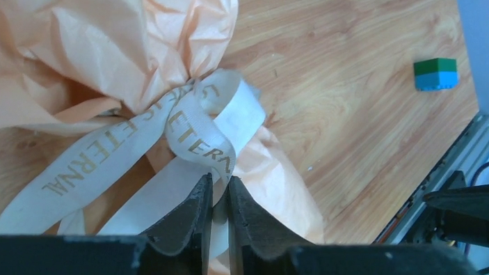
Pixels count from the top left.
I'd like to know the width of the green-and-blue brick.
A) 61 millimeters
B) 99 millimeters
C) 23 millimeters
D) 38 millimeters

A

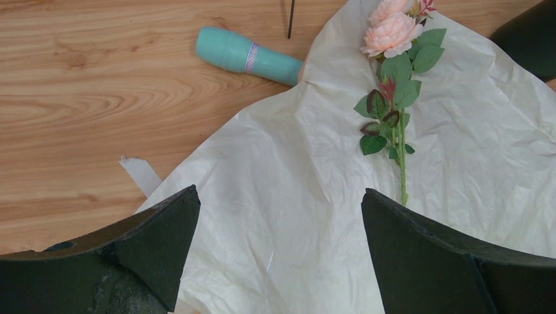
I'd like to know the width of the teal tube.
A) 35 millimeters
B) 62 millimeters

A

